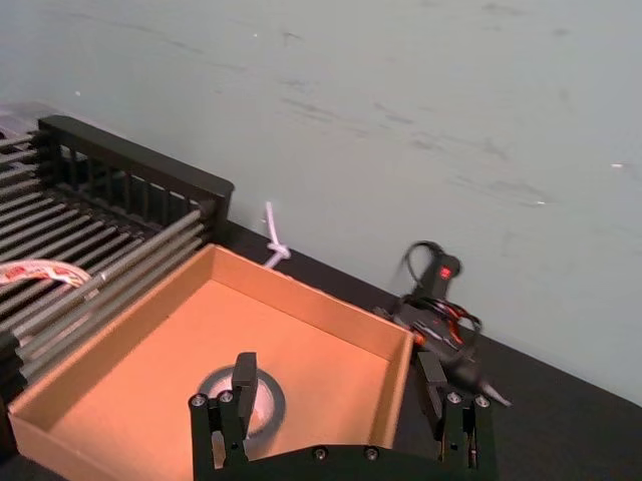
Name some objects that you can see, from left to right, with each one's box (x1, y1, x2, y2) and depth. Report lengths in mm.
red and white tape roll: [0, 260, 90, 288], 305 mm
black metal dish rack: [0, 116, 234, 459], 410 mm
cardboard box: [10, 246, 411, 481], 256 mm
gray tape roll: [198, 366, 286, 450], 265 mm
white zip tie: [264, 201, 291, 269], 433 mm
black device with cable: [388, 241, 511, 407], 355 mm

